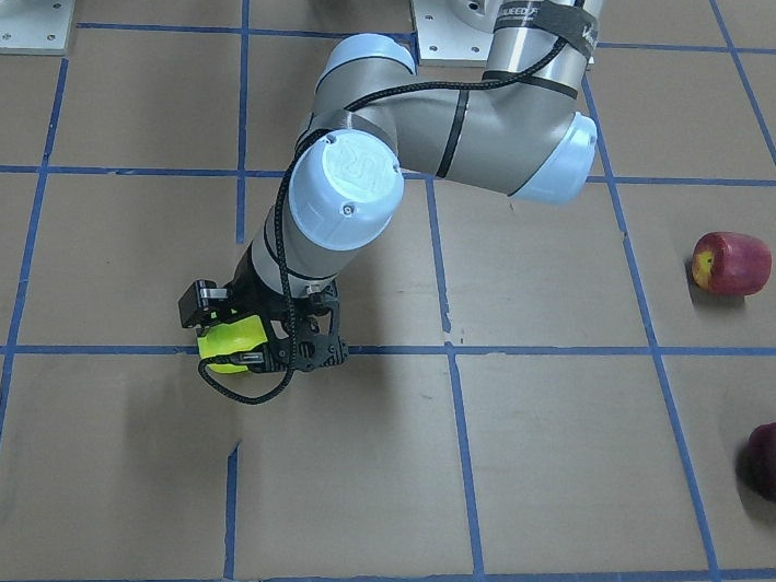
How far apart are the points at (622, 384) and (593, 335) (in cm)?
6.2
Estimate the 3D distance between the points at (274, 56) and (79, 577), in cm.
69.8
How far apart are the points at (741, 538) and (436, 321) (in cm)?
37.5
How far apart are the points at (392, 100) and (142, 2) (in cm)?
64.5
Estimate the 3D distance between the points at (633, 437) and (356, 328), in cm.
32.1
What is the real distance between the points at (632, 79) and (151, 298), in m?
0.739
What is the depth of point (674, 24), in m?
1.146
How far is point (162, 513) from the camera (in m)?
0.765
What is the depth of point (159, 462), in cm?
79.1
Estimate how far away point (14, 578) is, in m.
0.727
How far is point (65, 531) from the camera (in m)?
0.750
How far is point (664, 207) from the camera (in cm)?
97.9
